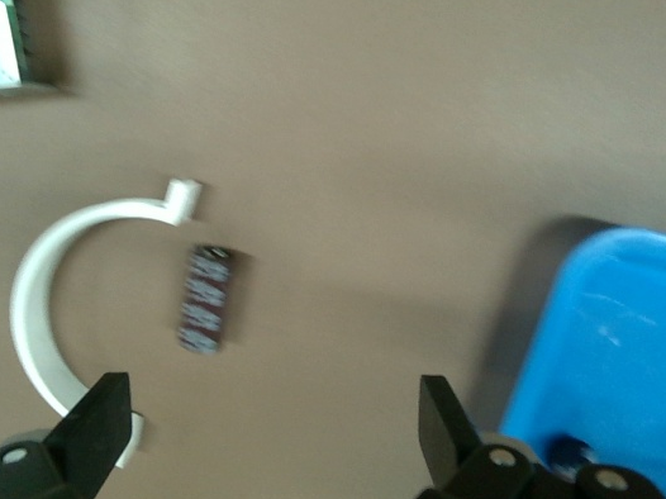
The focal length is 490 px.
> Determine whether the white curved bracket lies to the right or left of the gripper in image coordinates.
a) right
b) left
b) left
> quick one: does the dark terminal strip move right or left to get to the white curved bracket?
a) left
b) right
a) left
